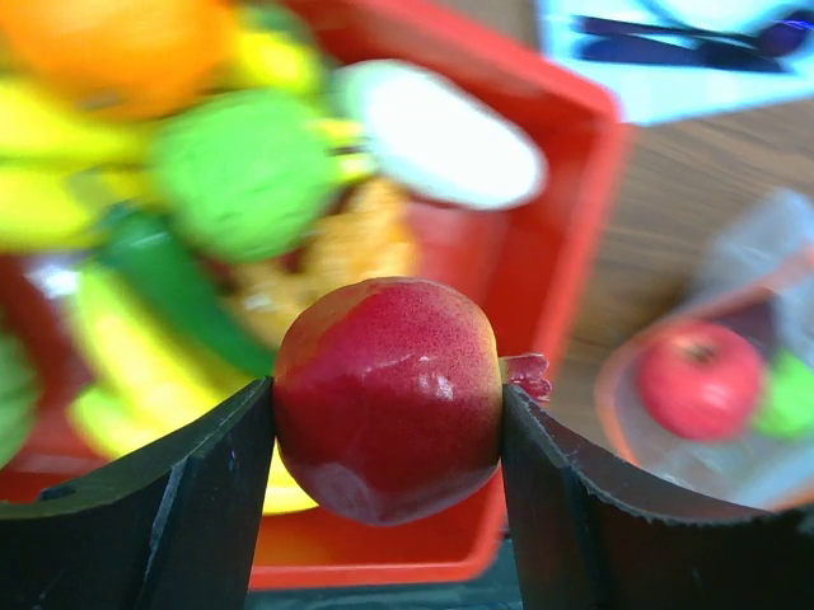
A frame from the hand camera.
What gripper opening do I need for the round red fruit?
5.9 cm
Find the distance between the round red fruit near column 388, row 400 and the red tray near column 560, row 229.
20.1 cm
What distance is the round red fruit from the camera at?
11.3 cm
